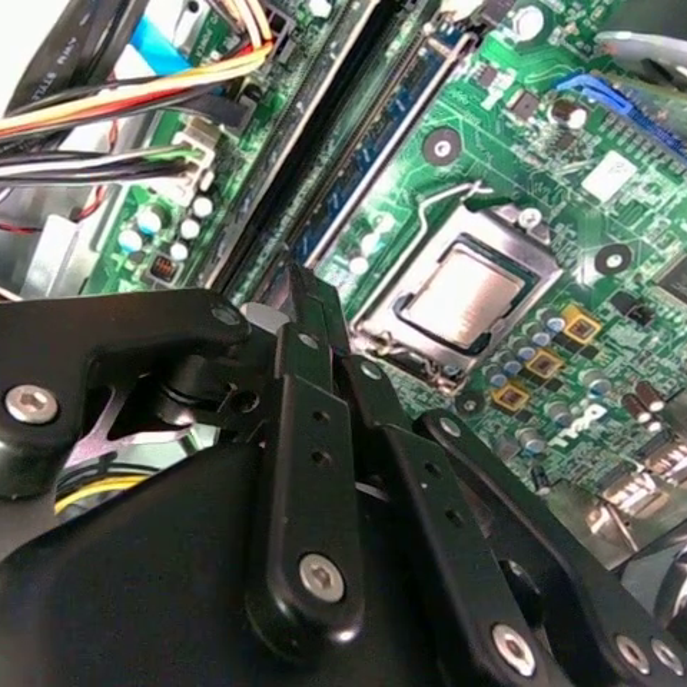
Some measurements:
With the gripper opened to 4 centimeters, will the square chip socket at (451, 301) fit between the fingers?

No.

